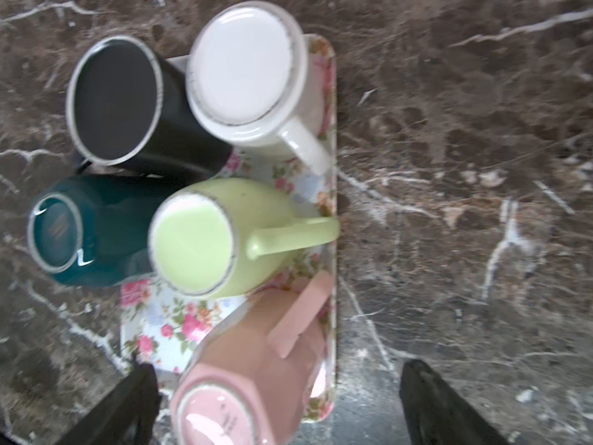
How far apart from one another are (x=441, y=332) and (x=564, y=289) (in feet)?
0.277

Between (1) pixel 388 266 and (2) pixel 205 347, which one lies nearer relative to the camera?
(2) pixel 205 347

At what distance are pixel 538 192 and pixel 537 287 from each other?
6.3 centimetres

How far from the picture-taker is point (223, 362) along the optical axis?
157mm

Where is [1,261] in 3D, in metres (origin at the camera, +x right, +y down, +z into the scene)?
(-0.377, 0.046, 0.350)

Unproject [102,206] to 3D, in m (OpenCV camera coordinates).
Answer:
(-0.122, -0.010, 0.175)

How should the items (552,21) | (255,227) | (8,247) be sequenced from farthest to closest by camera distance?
(8,247)
(552,21)
(255,227)

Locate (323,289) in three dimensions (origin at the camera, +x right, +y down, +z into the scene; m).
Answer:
(0.018, 0.042, 0.198)

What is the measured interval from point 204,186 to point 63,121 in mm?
280

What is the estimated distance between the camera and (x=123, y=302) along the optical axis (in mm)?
285

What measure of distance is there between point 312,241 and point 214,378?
0.298 feet

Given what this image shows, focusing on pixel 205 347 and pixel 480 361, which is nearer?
pixel 205 347

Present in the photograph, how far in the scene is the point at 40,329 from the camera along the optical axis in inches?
13.28

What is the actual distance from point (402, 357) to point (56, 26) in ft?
1.600

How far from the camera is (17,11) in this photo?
33.2 centimetres

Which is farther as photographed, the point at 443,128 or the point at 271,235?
the point at 443,128

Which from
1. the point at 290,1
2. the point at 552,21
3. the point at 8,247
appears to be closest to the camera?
the point at 552,21

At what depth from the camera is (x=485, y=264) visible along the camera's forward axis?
22.4 centimetres

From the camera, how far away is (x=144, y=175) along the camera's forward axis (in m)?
0.216

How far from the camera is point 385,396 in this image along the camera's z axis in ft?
0.803

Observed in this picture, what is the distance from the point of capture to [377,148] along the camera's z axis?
0.239 metres

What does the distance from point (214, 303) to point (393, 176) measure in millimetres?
193

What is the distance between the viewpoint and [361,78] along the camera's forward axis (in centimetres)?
24.0
